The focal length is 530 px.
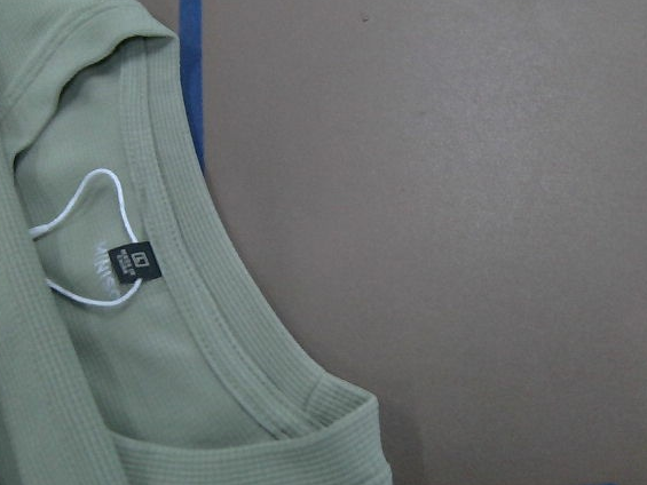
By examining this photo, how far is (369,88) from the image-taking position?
0.21m

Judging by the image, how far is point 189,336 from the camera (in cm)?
17.9

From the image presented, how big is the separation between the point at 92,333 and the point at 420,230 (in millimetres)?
119

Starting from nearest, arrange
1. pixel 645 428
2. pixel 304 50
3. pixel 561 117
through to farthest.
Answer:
pixel 645 428 < pixel 561 117 < pixel 304 50

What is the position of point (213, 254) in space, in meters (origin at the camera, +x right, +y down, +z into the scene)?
(-0.039, 0.004, 0.189)

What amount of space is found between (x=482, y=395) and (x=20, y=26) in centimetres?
24.4

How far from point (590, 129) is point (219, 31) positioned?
0.15 meters

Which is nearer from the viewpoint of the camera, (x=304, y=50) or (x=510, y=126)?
(x=510, y=126)

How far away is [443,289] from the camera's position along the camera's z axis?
175 millimetres

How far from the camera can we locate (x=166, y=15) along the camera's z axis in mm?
231

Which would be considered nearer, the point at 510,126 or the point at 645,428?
the point at 645,428

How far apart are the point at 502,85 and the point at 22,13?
210 mm

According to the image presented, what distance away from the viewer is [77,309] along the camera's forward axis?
0.615 feet

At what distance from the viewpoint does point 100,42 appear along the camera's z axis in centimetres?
22.7

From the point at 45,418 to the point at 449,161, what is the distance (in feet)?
0.53

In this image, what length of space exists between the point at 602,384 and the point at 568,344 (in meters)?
0.01

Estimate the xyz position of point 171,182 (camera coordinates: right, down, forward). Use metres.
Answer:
(-0.057, -0.023, 0.201)

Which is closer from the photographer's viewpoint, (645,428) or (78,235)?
(645,428)

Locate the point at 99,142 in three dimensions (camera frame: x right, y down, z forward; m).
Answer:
(-0.089, -0.040, 0.212)

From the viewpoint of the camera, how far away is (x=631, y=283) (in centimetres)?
17.1

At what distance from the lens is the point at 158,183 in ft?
0.66

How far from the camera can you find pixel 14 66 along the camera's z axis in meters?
0.23

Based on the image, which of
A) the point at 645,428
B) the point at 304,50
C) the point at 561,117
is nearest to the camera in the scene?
the point at 645,428
